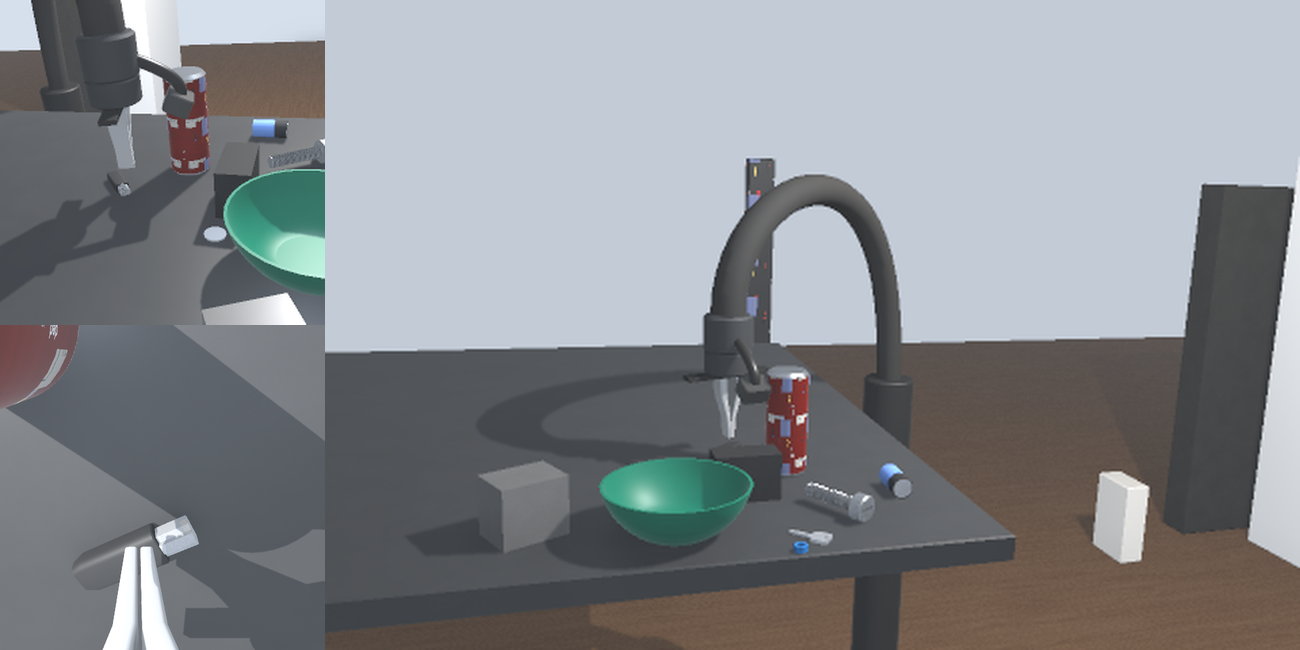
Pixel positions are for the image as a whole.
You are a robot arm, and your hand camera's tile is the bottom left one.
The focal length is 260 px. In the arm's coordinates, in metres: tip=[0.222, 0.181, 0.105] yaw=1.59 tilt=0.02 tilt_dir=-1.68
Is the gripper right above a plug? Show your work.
Plug: at (109, 554)
Going straight down, the gripper lands at: (140, 520)
Offset right in the image ≈ -0.013 m
Offset up in the image ≈ -0.010 m
Image right, in the arm's axes = (cos(yaw), sin(yaw)) = (cos(1.59), sin(1.59)) = (-0.019, 1.000)
Image up, in the arm's axes = (-sin(yaw), cos(yaw)) = (-1.000, -0.019)
Move = offset right × image right + offset up × image up = -0.013 × (-0.019, 1.000) + (-0.010) × (-1.000, -0.019) = (0.010, -0.013) m
Target = tip + move = (0.222, 0.181) + (0.010, -0.013) = (0.232, 0.168) m
Length of the move = √(0.010² + (-0.013)²) = 0.016 m
Lined up (within 0.02 m)? 0.016 < 0.02, so yes
